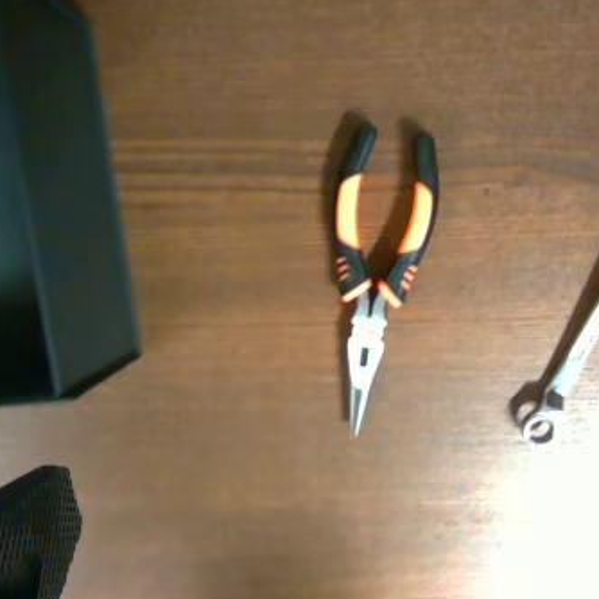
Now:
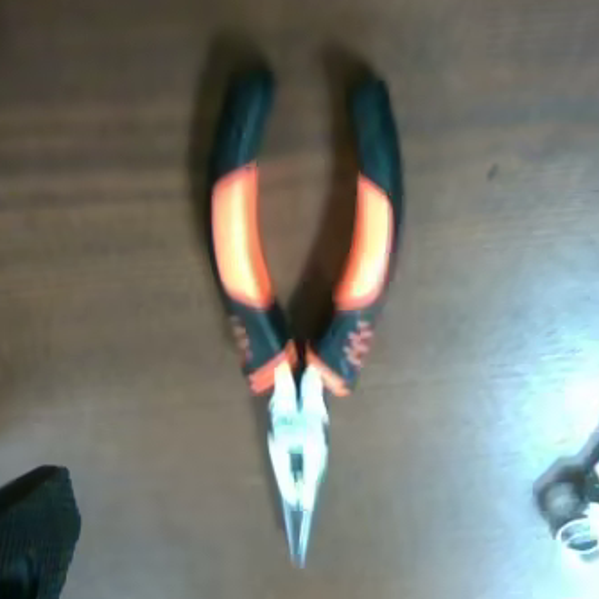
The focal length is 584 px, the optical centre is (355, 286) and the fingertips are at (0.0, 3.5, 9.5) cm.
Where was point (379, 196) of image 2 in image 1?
[426, 191]
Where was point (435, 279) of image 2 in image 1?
[453, 253]
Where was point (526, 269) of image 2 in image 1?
[504, 251]
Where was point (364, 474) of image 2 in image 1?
[401, 380]
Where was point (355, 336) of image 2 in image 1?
[408, 271]
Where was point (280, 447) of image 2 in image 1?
[355, 343]
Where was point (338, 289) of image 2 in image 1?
[400, 243]
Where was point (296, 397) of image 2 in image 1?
[369, 311]
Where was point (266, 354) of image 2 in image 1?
[357, 279]
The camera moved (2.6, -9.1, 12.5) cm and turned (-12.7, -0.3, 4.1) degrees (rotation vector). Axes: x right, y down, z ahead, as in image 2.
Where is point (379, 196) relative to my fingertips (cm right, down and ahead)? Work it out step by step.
In image 1: (426, 191)
Lens distortion: small
Without the rotation = (426, 191) rotated by (12.7, 0.3, -4.1) degrees = (422, 45)
Parallax in y = 45 - 196 = -151 px
Pixels from centre = 45 - 286 = -241 px
Depth = (focal length * move down - pixels from centre * move ahead) / parallax = (584 * (-9.1) - (-241) * 12.5) / (-151) = (-5314.4 - (-3012.5)) / (-151) = -2301.9 / (-151) = 15.2 cm
Right of the camera = (x - centre x) * depth / focal length = (379 - 355) * 15.2 / 584 = 0.6 cm
Down from the camera = (y - centre y) * depth / focal length = (196 - 286) * 15.2 / 584 = -2.3 cm
From the fingertips = (right, down, depth) - fingertips = (0.6, -2.3, 15.2) - (0.0, 3.5, 9.5) = (0.6, -5.8, 5.7) cm
If I closed now, would that point be between the fingertips? no
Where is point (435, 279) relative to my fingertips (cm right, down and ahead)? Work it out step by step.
In image 1: (453, 253)
Lens distortion: small
Without the rotation = (453, 253) rotated by (12.7, 0.3, -4.1) degrees = (453, 112)
Parallax in y = 112 - 279 = -167 px
Pixels from centre = 112 - 286 = -174 px
Depth = (focal length * move down - pixels from centre * move ahead) / parallax = (584 * (-9.1) - (-174) * 12.5) / (-167) = (-5314.4 - (-2175)) / (-167) = -3139.4 / (-167) = 18.8 cm
Right of the camera = (x - centre x) * depth / focal length = (435 - 355) * 18.8 / 584 = 2.6 cm
Down from the camera = (y - centre y) * depth / focal length = (279 - 286) * 18.8 / 584 = -0.2 cm
From the fingertips = (right, down, depth) - fingertips = (2.6, -0.2, 18.8) - (0.0, 3.5, 9.5) = (2.6, -3.7, 9.3) cm
If I closed now, would that point be between the fingertips? no
